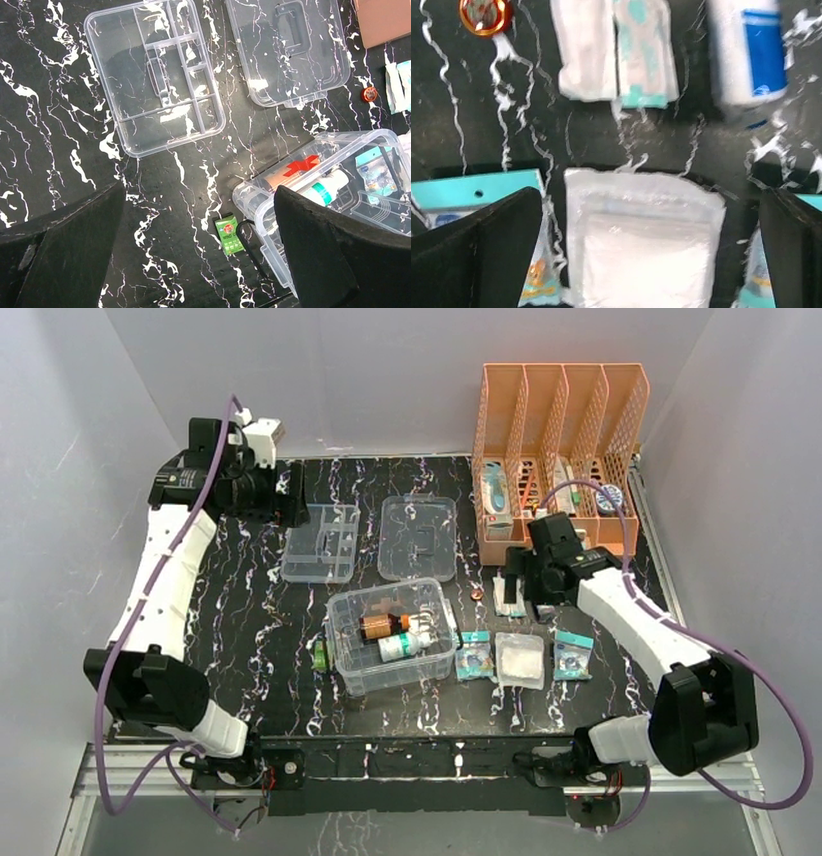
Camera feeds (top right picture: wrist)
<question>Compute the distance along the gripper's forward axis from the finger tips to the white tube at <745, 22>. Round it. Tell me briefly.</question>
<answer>Roughly 8 cm ahead of the tips.</answer>
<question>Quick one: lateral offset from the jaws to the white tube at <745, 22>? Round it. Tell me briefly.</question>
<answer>4 cm right.</answer>
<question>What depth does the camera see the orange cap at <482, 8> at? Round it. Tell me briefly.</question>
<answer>About 21 cm from the camera.</answer>
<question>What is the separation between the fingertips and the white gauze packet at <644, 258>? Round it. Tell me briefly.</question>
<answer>Something like 11 cm.</answer>
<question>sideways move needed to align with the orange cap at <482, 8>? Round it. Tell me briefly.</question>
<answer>Probably 9 cm left.</answer>
